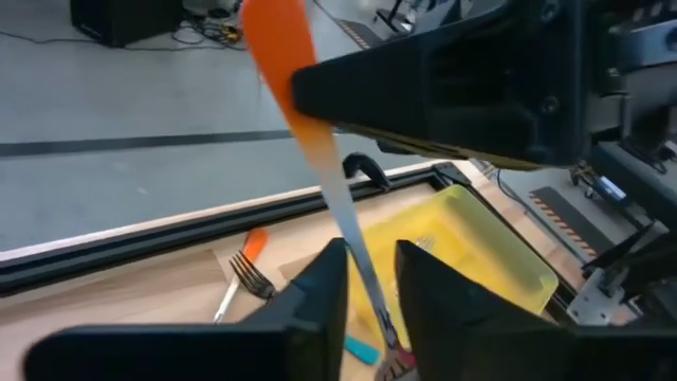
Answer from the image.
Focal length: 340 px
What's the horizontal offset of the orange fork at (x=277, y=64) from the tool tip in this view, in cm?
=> 2.7 centimeters left, more or less.
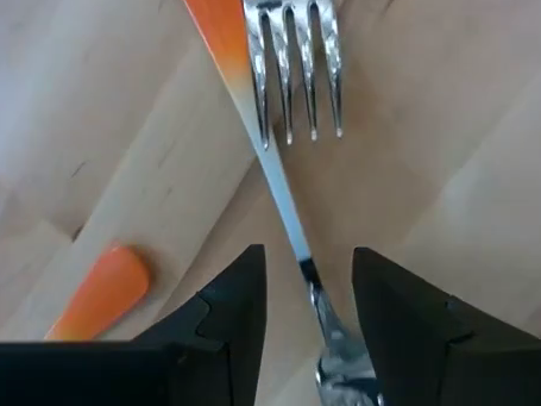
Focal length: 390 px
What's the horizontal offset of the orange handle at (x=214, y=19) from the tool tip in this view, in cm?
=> 2.8 centimeters left, more or less.
